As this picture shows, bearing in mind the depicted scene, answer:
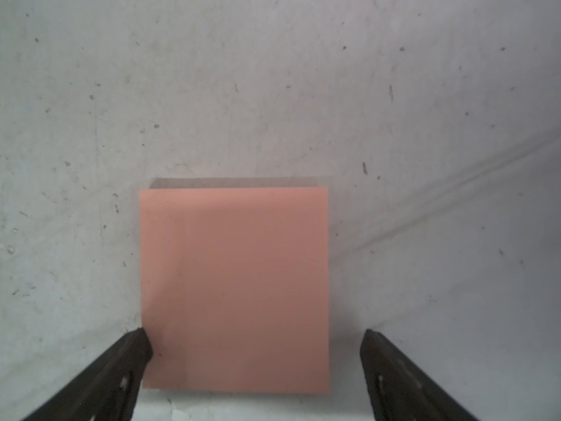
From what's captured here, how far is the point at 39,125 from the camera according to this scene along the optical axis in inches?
3.50

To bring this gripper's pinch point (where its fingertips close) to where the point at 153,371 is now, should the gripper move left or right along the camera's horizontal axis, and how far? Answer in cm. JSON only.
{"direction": "left", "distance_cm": 4.2}

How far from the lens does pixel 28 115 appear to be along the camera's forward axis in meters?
0.09

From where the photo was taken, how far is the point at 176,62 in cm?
9.6

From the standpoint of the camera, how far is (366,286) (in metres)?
0.10

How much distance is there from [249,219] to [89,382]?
68 millimetres

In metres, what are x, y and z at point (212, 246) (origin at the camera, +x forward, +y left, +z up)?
(0.094, 0.028, -0.014)

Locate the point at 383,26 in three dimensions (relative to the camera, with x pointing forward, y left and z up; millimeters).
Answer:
(105, -43, 72)

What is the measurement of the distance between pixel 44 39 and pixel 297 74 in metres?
0.11

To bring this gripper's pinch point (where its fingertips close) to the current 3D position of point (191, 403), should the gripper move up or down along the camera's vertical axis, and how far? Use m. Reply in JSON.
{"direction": "down", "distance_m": 0.025}

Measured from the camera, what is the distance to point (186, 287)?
0.09 meters

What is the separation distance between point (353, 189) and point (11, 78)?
15.3 centimetres

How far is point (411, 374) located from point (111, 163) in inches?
5.06

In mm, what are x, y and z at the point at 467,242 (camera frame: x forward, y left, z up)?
(108, -77, -13)

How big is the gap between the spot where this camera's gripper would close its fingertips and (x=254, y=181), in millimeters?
62

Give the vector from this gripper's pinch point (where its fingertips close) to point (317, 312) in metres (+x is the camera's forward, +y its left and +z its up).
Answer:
(0.000, -0.024, 0.014)

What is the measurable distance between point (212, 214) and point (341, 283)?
0.198 feet

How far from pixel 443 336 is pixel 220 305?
94 mm

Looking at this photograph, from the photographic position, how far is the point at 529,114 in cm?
11.1

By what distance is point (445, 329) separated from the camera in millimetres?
107

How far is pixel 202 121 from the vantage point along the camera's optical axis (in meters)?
0.10

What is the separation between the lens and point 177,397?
0.310ft
